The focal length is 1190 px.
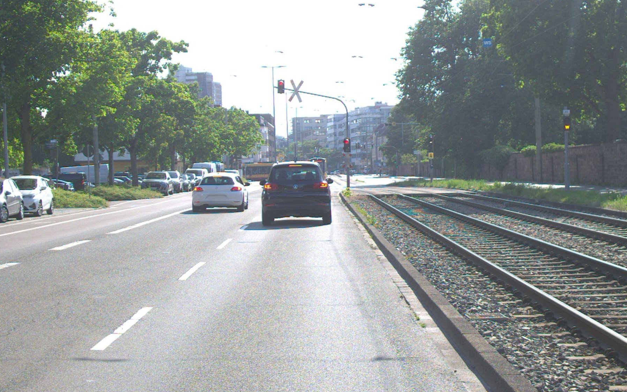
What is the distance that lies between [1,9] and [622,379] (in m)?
40.1

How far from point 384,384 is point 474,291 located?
546 cm

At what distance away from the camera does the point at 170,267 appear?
667 inches

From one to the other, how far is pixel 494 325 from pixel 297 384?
2.77 meters

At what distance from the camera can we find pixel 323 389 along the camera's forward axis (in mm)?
7942

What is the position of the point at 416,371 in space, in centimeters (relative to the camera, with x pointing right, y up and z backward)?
(74, -125, -856)

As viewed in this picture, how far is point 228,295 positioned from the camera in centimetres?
1352

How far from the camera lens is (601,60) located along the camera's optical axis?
2294 inches

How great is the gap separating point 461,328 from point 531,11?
46.8 m

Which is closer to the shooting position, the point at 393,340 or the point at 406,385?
the point at 406,385

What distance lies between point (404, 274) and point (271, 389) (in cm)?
794

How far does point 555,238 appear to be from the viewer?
2225 centimetres

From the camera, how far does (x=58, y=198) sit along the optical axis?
47164 millimetres

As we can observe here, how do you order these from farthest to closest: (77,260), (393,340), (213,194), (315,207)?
(213,194) > (315,207) > (77,260) > (393,340)

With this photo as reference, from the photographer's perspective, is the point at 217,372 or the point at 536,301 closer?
the point at 217,372

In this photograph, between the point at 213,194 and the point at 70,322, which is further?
the point at 213,194

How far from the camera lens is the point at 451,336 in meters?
10.3

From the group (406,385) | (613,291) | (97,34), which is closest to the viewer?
(406,385)

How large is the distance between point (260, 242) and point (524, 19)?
37.4 m

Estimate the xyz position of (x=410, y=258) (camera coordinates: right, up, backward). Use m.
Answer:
(1.39, -0.89, -17.04)

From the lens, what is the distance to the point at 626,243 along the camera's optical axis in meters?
20.5

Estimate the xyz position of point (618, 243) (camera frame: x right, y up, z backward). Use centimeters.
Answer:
(524, -81, -2053)

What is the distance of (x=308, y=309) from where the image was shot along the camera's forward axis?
39.9 feet
